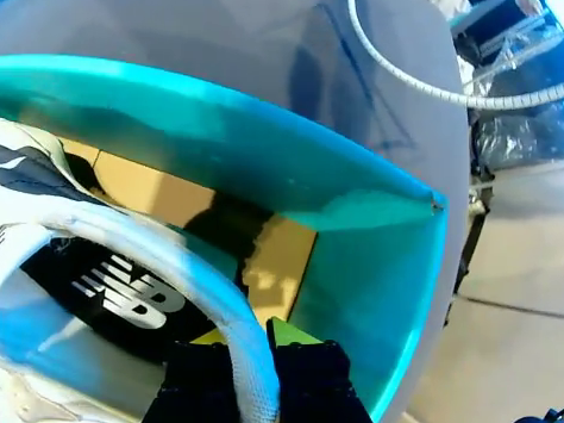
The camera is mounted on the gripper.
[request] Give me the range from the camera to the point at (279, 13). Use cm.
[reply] 25.2 cm.
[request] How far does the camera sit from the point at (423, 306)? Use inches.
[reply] 3.5 in.
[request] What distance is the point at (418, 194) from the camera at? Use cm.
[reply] 9.6 cm.
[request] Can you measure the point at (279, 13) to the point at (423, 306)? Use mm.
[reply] 341 mm.
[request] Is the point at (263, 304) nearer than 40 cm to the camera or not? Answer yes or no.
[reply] Yes.
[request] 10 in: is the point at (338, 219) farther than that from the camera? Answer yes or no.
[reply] No.
